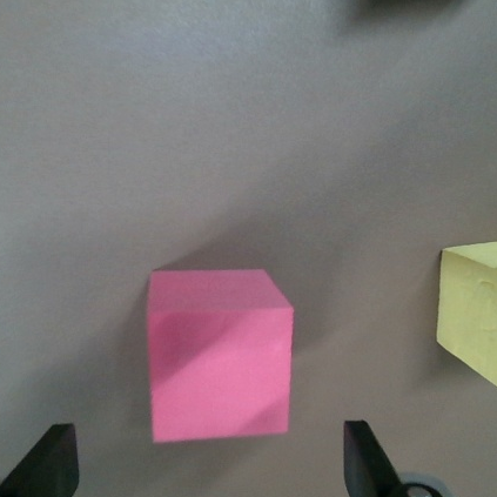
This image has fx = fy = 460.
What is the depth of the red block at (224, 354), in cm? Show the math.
Actual size: about 5.7 cm
Edge pixels: (148, 356), (290, 354)
Apparent size = sqrt((290 - 148)^2 + (356 - 354)^2) = 142 px
Distance = focal length * actual size / apparent size = 460 * 5.7 / 142 = 18.5 cm
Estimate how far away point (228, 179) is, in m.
0.226
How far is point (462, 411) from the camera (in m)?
0.287
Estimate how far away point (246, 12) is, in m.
0.207
